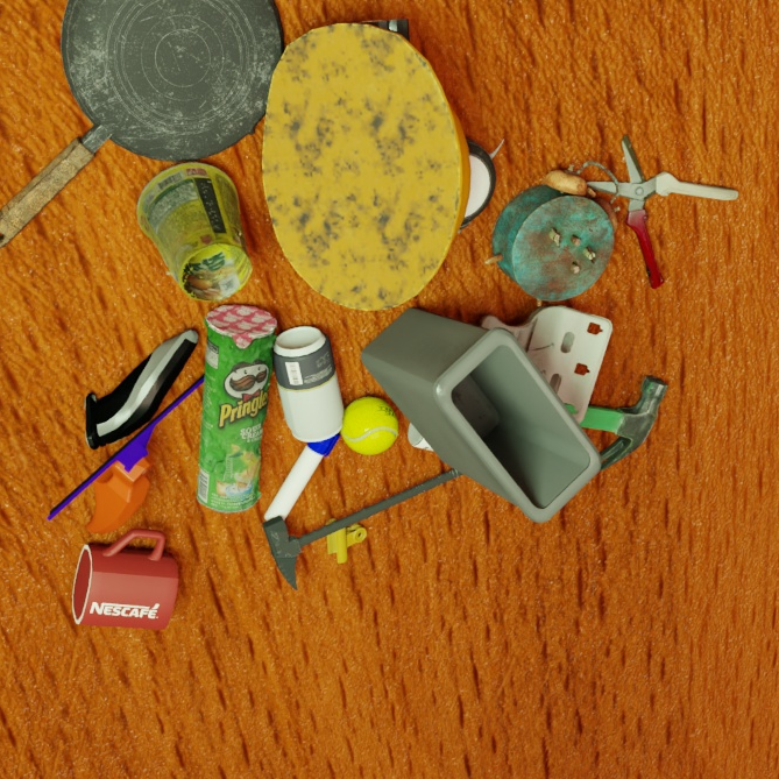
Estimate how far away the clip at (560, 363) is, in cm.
122.3
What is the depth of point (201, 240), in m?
0.947
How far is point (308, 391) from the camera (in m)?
1.121
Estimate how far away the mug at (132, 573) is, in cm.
118.8
